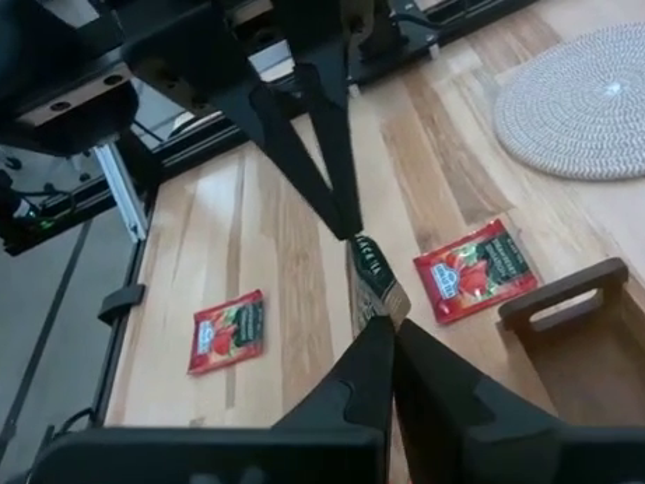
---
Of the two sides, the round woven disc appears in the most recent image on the right.
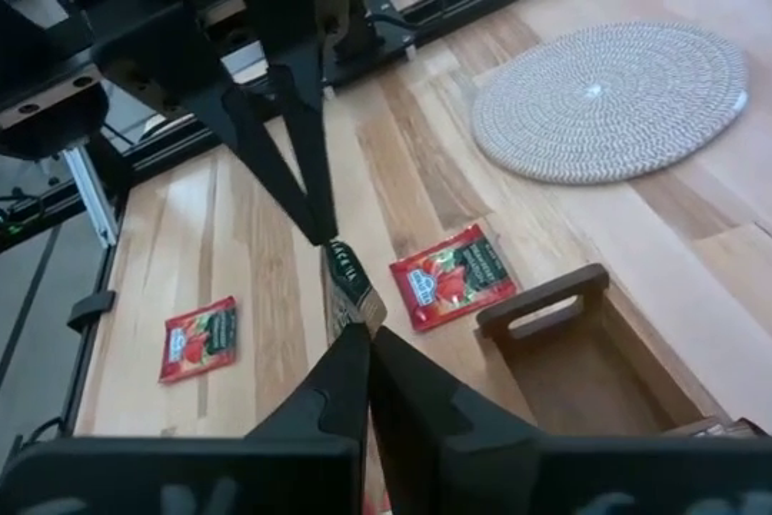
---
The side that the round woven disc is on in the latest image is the right.
